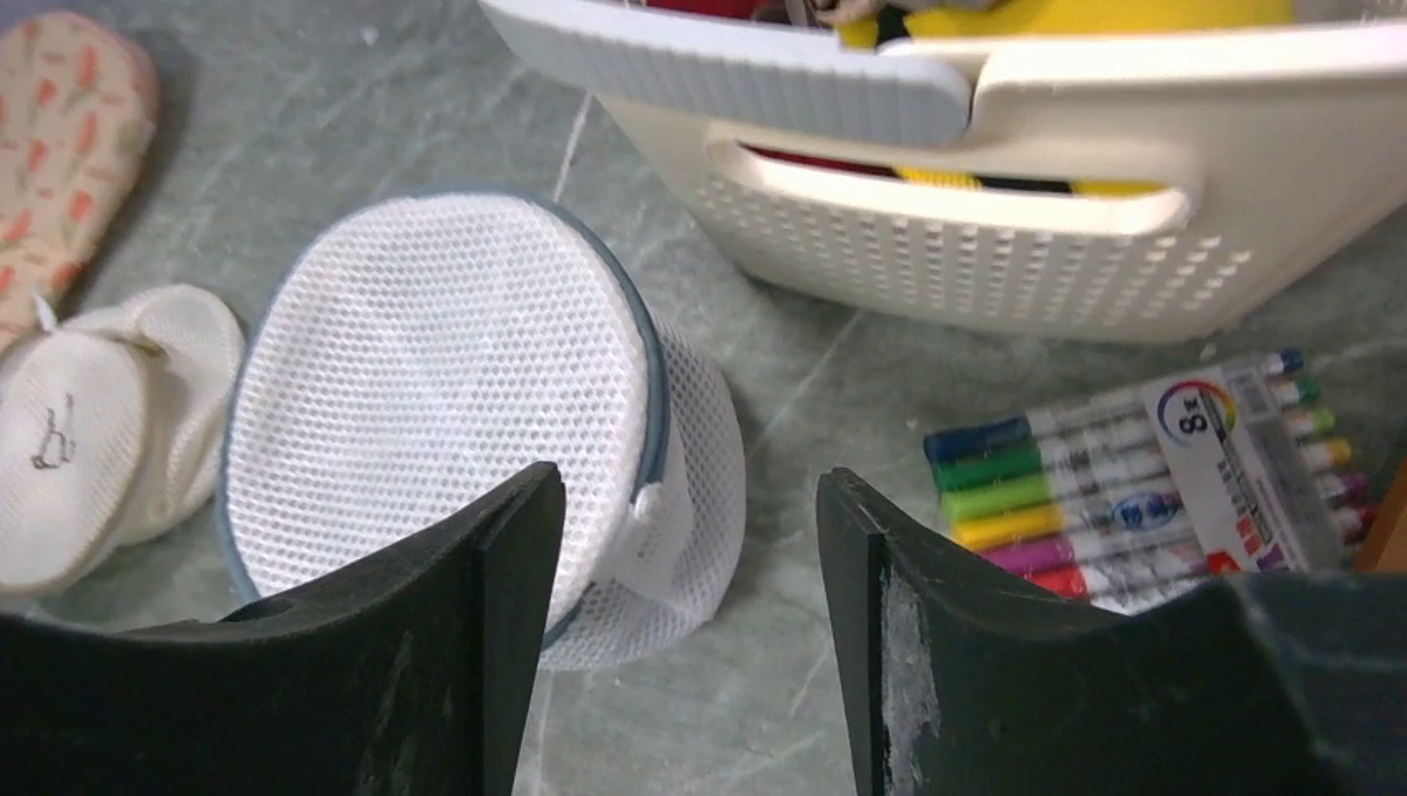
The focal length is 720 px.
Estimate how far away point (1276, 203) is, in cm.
16.6
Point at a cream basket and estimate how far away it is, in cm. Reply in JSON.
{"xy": [1253, 116], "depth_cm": 13.4}
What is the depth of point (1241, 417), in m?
0.26
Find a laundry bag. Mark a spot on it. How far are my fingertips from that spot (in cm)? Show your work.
Where the fingertips would meet: at (688, 485), depth ≈ 14.9 cm
Laundry bag: at (467, 355), depth ≈ 23.5 cm
Ahead = object depth - fingertip depth = 23.5 - 14.9 = 8.6 cm
Right of the fingertips ≈ -7.6 cm
Down from the fingertips ≈ -3.1 cm
Total distance = √(ahead² + right² + down²) = √(8.6² + (-7.6)² + (-3.1)²) = 11.9 cm
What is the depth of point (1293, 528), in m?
0.25
